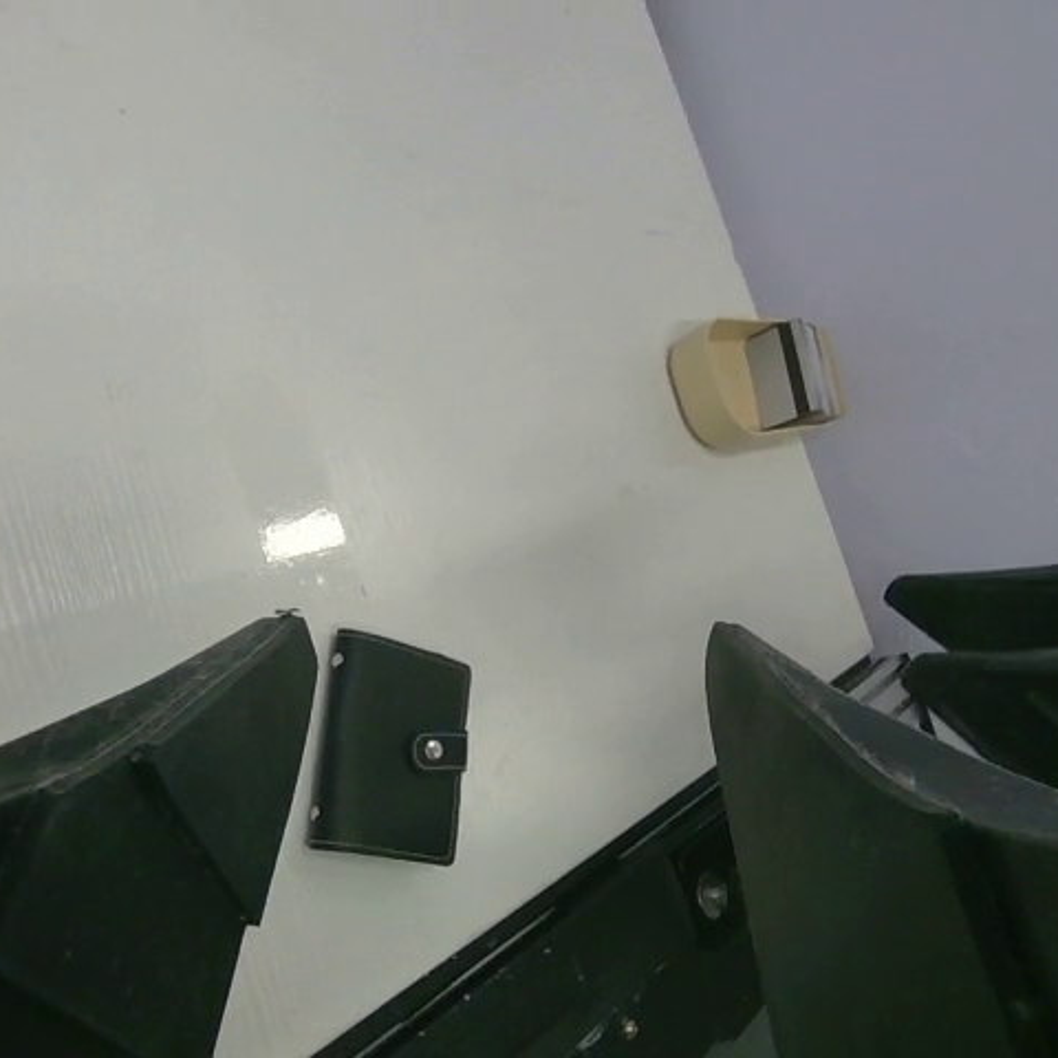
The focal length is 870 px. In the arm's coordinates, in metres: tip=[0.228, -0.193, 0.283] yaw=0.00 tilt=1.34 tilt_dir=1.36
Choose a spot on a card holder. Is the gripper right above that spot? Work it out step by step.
Card holder: pixel (393, 761)
Where the gripper would land: (68, 757)
Error right in the picture: about 0.145 m
Error up in the picture: about 0.010 m
Picture right, in the arm's axes = (cos(yaw), sin(yaw)) = (cos(0.00), sin(0.00)) = (1.000, 0.000)
Picture up, in the arm's axes = (-sin(yaw), cos(yaw)) = (0.000, 1.000)
Move = error right * picture right + error up * picture up = 0.145 * (1.000, 0.000) + 0.010 * (0.000, 1.000) = (0.145, 0.010) m
New position = tip + move = (0.228, -0.193) + (0.145, 0.010) = (0.373, -0.183) m
Distance to move = sqrt(0.145^2 + 0.010^2) = 0.145 m
Lined up (within 0.02 m)? 0.145 >= 0.02, so no
